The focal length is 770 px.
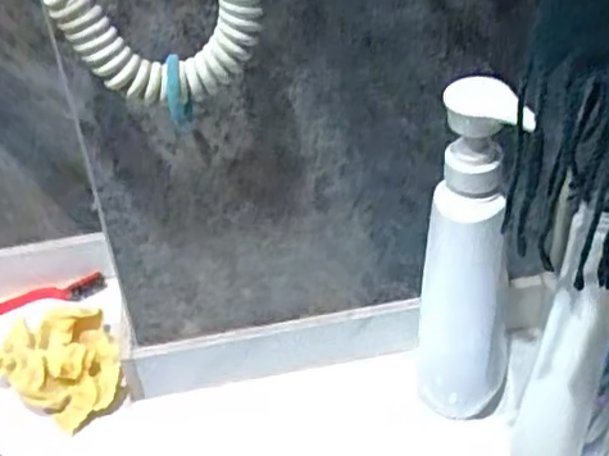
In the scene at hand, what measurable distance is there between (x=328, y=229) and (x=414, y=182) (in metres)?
0.073

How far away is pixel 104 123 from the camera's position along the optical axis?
0.478m

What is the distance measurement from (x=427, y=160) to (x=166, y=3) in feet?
0.694

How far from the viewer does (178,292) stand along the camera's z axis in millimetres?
581

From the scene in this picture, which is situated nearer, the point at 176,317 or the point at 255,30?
the point at 255,30

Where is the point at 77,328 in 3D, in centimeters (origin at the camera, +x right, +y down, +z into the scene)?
(-19.0, 8.4, 64.5)

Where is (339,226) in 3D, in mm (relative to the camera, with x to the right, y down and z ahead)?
(26, -1, 574)

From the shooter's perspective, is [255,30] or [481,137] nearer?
[255,30]

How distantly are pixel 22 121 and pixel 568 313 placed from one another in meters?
0.456

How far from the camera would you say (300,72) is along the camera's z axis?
0.482 m

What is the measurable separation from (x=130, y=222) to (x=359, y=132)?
16.9cm

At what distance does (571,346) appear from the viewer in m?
0.451

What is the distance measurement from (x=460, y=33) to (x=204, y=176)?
0.634 ft

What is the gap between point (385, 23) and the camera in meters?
0.492

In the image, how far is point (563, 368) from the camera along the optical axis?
1.504ft

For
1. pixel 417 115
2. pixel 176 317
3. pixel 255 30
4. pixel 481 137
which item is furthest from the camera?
pixel 176 317

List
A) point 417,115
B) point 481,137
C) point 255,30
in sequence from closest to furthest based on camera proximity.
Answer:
point 255,30
point 481,137
point 417,115

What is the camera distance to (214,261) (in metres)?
0.568

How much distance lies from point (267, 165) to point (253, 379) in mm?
200

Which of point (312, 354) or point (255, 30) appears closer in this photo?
point (255, 30)

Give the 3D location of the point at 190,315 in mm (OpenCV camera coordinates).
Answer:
(-89, 68, 599)

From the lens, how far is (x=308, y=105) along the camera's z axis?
500mm

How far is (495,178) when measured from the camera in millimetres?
480
